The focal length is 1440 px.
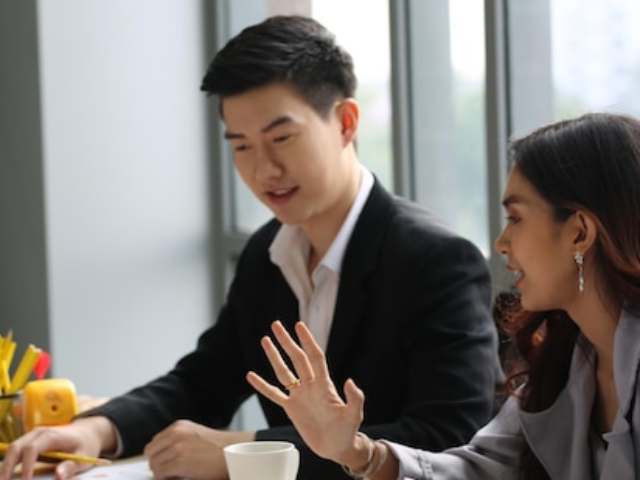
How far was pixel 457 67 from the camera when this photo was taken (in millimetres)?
3306

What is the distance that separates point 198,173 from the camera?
4.18 meters

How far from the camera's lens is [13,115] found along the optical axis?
4071mm

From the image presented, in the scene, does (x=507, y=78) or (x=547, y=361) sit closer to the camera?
(x=547, y=361)

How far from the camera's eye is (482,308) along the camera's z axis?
2.32 m

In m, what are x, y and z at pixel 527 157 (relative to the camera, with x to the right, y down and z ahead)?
(0.27, -0.11, 1.90)

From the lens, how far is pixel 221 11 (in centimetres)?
409

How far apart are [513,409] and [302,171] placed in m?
0.62

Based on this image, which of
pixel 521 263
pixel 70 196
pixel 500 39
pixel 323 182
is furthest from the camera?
pixel 70 196

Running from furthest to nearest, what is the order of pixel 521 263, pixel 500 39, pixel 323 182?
pixel 500 39
pixel 323 182
pixel 521 263

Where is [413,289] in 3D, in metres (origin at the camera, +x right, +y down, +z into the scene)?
(0.15, 0.08, 2.33)

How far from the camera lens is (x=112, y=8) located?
401 cm

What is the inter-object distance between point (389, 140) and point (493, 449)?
5.36ft

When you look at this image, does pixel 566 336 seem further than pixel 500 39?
No

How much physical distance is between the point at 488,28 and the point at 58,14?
1372 millimetres

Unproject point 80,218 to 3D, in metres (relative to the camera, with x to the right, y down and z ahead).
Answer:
(-0.67, -0.06, 4.00)

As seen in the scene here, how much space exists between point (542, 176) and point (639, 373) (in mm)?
285

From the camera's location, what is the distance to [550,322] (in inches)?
79.2

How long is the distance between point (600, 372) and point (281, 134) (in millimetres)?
745

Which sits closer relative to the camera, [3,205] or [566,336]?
[566,336]

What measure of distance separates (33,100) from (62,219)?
1.12 ft

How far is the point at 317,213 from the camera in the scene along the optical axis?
249 centimetres

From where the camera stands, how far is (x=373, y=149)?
3.64m
